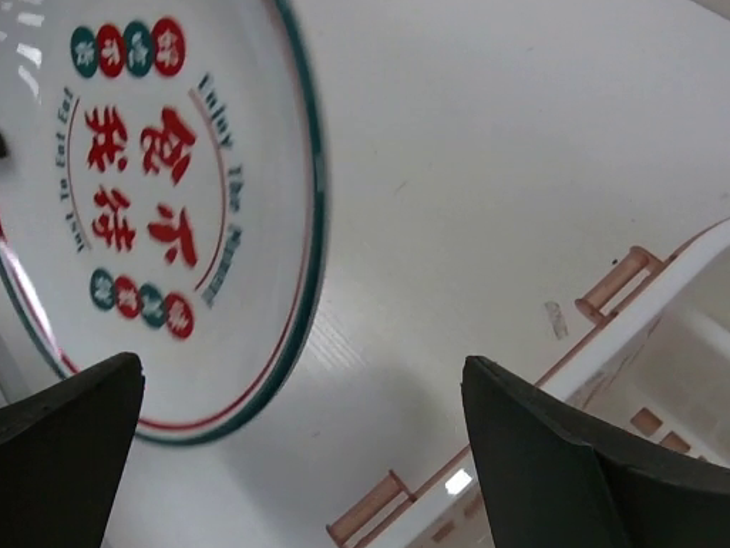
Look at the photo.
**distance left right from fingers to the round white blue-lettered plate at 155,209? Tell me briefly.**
From here, 5.5 centimeters left.

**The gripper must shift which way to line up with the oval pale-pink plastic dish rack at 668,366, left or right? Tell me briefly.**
From what I can see, right.

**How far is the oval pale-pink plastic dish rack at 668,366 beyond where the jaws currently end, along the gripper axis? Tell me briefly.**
Roughly 10.7 centimeters ahead of the tips.

